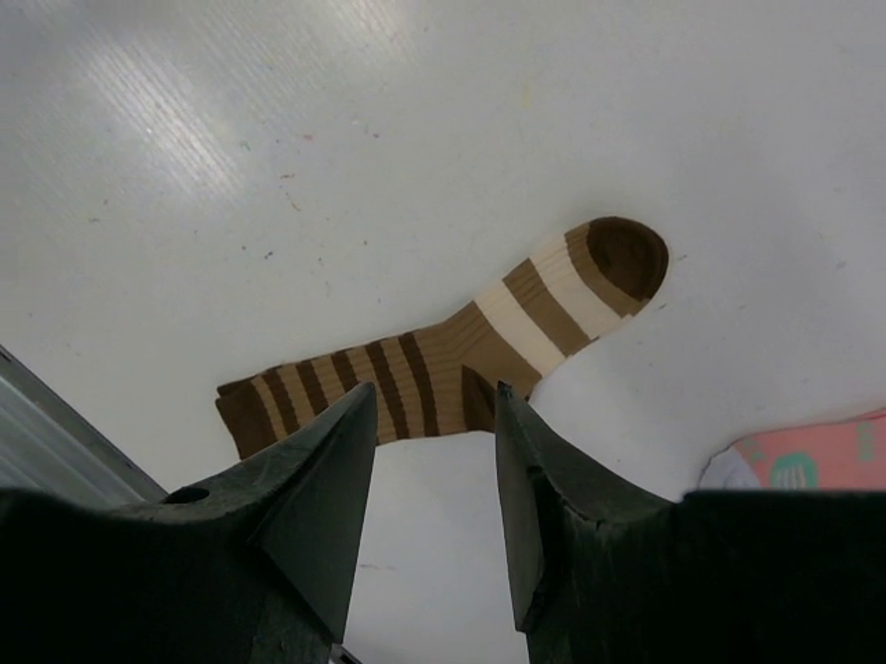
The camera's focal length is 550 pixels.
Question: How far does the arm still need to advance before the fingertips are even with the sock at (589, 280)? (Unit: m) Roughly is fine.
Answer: ~0.18m

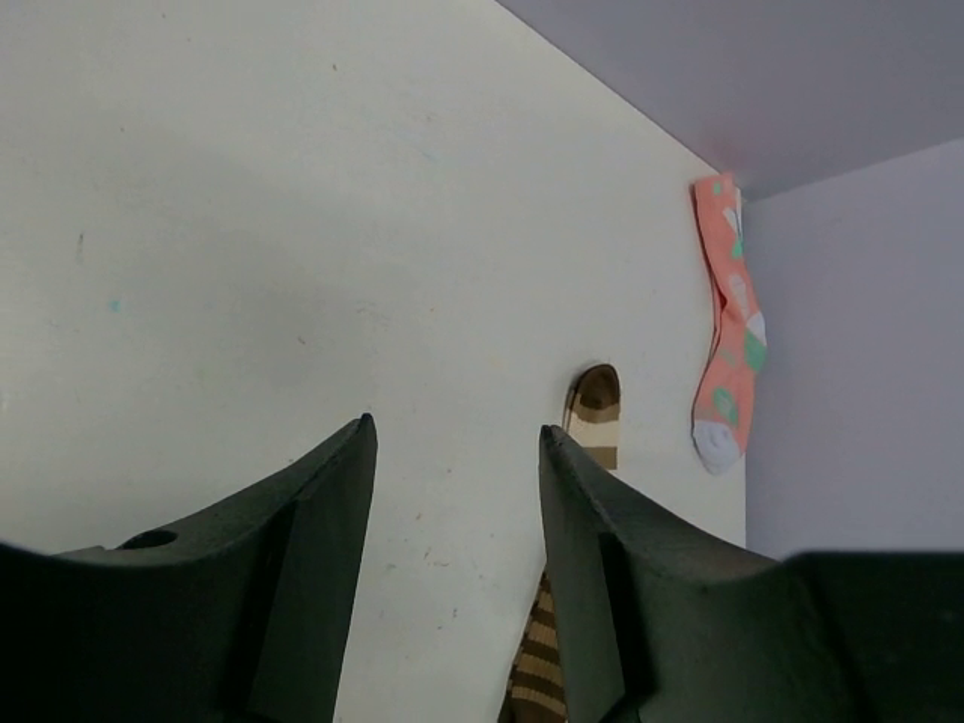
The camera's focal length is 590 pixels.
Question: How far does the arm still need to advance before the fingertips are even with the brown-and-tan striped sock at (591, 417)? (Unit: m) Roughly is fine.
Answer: ~0.22m

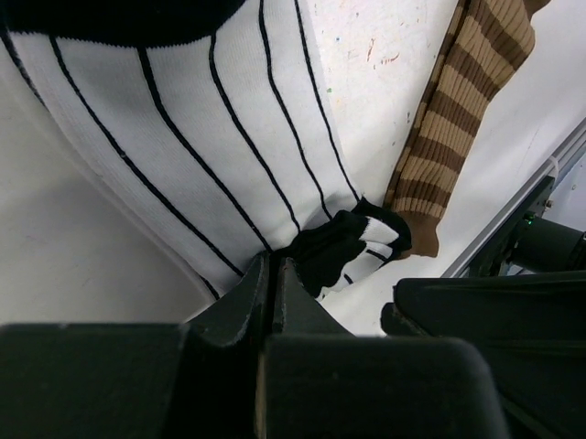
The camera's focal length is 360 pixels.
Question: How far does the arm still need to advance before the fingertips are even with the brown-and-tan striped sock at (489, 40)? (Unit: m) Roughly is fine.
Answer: ~0.13m

